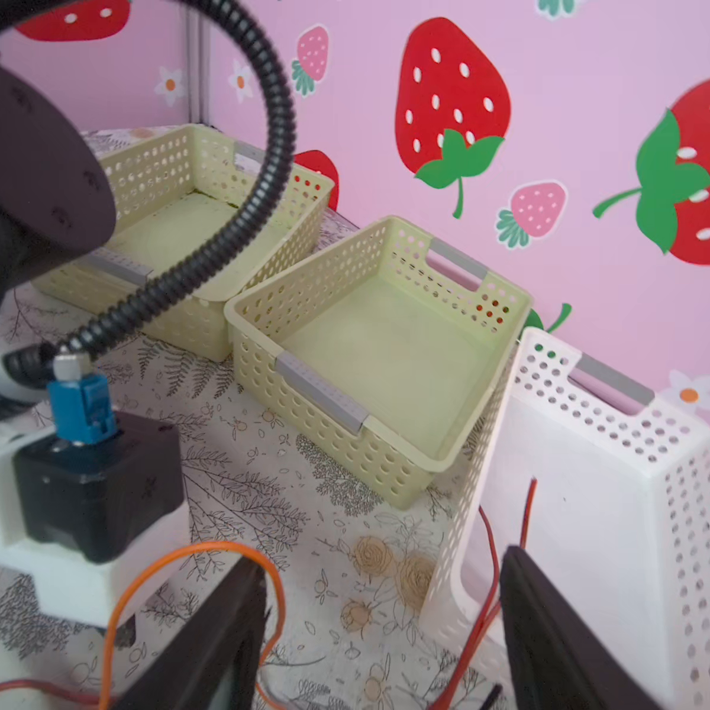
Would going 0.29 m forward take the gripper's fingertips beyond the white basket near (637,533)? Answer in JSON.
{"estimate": true}
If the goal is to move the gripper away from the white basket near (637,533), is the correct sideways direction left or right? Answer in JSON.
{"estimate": "left"}
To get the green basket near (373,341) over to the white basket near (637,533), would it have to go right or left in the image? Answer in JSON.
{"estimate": "right"}
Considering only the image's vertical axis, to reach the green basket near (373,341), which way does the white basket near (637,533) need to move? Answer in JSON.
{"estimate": "up"}
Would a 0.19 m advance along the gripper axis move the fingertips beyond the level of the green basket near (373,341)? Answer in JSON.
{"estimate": false}
